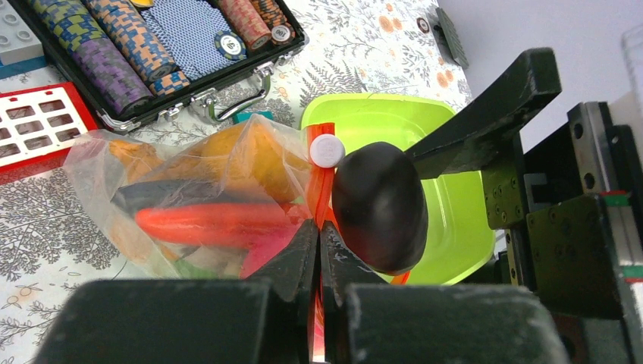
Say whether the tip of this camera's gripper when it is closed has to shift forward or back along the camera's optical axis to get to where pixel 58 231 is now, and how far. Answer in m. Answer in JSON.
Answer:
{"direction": "forward", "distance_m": 0.140}

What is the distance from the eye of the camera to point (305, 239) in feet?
0.372

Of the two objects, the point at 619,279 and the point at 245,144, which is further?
the point at 245,144

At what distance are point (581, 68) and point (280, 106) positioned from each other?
63.8 centimetres

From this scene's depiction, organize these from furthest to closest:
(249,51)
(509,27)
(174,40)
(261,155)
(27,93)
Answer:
(509,27)
(249,51)
(174,40)
(27,93)
(261,155)

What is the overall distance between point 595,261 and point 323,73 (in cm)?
47.6

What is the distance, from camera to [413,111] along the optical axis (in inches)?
21.44

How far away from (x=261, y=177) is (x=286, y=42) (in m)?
0.369

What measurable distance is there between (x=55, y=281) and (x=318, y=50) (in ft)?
1.501

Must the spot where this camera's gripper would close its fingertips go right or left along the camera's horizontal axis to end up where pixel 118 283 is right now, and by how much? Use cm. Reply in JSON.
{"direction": "left", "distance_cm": 1.9}

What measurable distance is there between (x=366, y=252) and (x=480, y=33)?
86.0 centimetres

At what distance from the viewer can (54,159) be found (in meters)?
0.283

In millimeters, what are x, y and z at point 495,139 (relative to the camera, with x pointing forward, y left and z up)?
(161, -85, 23)

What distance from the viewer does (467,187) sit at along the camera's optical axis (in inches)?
22.77

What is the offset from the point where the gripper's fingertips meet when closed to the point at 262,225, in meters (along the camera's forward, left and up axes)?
(0.001, 0.026, 0.000)

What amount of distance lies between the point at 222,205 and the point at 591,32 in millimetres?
816

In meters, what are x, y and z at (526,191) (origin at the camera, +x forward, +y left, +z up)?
(0.160, -0.101, -0.003)

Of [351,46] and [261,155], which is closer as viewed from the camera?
[261,155]

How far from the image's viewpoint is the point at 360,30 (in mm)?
614

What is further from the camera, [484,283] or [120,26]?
[484,283]

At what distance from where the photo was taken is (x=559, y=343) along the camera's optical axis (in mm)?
31

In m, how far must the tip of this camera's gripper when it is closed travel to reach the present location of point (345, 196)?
0.022

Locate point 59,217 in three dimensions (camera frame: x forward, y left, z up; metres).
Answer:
(0.293, 0.240, -0.029)

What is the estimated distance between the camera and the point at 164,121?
367 millimetres

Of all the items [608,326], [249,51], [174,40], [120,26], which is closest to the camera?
[608,326]

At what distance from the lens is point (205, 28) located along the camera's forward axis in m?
0.395

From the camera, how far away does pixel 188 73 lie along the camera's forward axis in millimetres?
370
